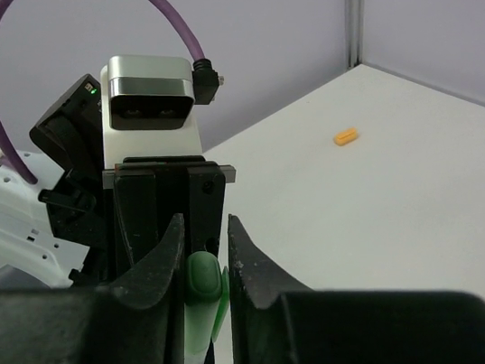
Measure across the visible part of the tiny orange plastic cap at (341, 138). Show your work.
Actual span ~ 4.9 cm
Opposite edges: (334, 142), (356, 131)
Apparent span = sqrt((356 - 334)**2 + (142 - 131)**2) = 25 px
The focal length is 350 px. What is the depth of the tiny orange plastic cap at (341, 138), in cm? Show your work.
Depth = focal length * actual span / apparent span = 350 * 4.9 / 25 = 68.6 cm
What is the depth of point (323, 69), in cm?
91.5
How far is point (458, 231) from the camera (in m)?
0.502
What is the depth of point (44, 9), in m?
0.554
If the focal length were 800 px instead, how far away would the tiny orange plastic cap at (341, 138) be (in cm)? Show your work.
Depth = focal length * actual span / apparent span = 800 * 4.9 / 25 = 156.8 cm
